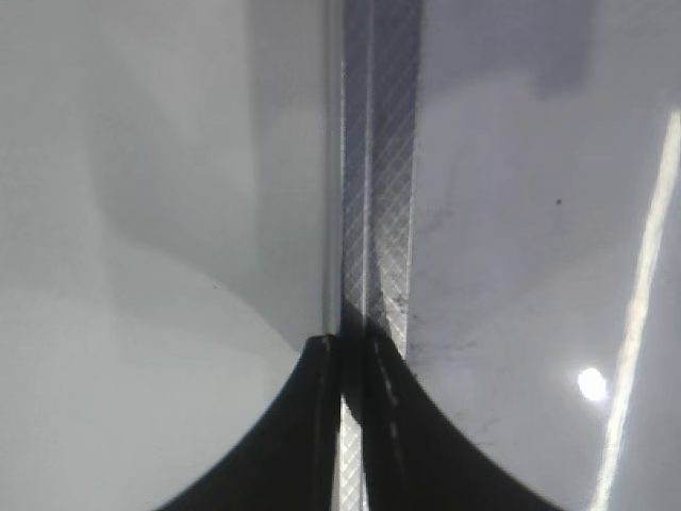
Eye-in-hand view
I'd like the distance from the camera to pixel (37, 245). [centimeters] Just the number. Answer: 11.1
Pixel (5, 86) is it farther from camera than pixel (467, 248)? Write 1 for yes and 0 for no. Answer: 0
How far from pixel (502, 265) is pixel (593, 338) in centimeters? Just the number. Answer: 3.7
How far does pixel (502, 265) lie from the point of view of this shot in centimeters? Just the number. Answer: 13.1
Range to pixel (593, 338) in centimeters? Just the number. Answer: 14.3
